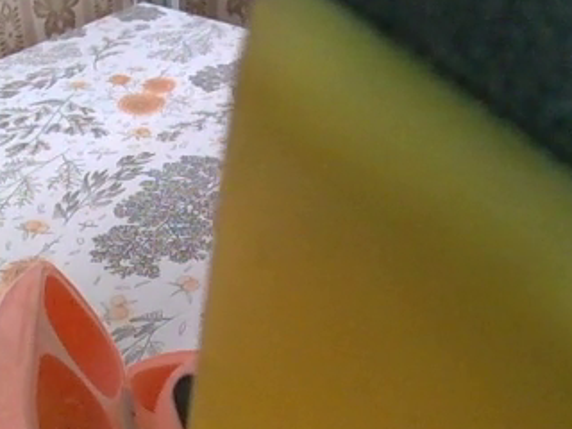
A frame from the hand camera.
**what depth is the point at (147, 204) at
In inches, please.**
19.0 in.

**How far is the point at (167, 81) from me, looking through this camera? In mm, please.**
655 mm.

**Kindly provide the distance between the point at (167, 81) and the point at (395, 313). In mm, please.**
649 mm.

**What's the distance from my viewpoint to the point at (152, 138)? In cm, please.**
56.0 cm.

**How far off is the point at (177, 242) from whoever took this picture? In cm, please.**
44.9 cm.

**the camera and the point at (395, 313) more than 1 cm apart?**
Yep.

